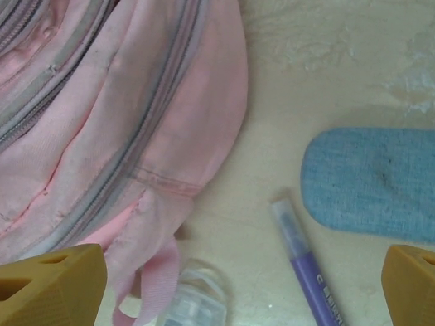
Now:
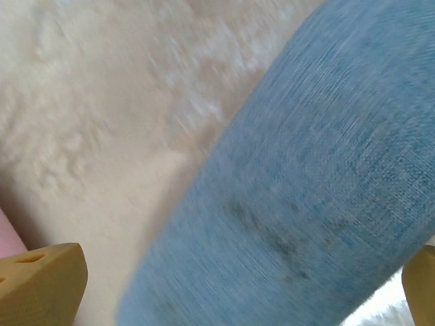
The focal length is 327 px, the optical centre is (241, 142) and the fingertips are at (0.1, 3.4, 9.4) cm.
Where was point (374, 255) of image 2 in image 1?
out of view
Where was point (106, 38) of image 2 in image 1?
[391, 9]
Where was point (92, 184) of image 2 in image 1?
[314, 79]
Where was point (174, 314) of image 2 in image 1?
[388, 164]
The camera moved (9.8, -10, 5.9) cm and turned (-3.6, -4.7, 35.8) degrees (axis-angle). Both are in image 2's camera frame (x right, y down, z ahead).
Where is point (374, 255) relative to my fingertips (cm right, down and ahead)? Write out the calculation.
Same point in image 1: out of view, so can't triangulate
Estimated depth: about 8.1 cm
Right of the camera = (x - centre x) * depth / focal length = (374 - 241) * 8.1 / 327 = 3.3 cm
Down from the camera = (y - centre y) * depth / focal length = (255 - 142) * 8.1 / 327 = 2.8 cm
Offset = (right, down, depth) - fingertips = (3.3, 2.8, 8.1) - (0.1, 3.4, 9.4) = (3.2, -0.6, -1.3) cm
Between the fingers? maybe
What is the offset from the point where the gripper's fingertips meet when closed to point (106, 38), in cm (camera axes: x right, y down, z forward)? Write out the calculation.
Same point in image 1: (391, 9)
Lens distortion: small
With the camera's turn undone = (391, 9) rotated by (3.6, 4.7, -35.8) degrees = (307, -95)
Shift in x = 307 - 106 = 201 px
Pixels from centre = 307 - 241 = 66 px
Depth = (focal length * move right - pixels from centre * move ahead) / shift = (327 * 9.8 - 66 * 5.9) / 201 = (3204.6 - 389.4) / 201 = 2815.2 / 201 = 14.0 cm
Right of the camera = (x - centre x) * depth / focal length = (106 - 241) * 14.0 / 327 = -5.8 cm
Down from the camera = (y - centre y) * depth / focal length = (38 - 142) * 14.0 / 327 = -4.5 cm
Offset = (right, down, depth) - fingertips = (-5.8, -4.5, 14.0) - (0.1, 3.4, 9.4) = (-5.9, -7.9, 4.6) cm
Between the fingers? no
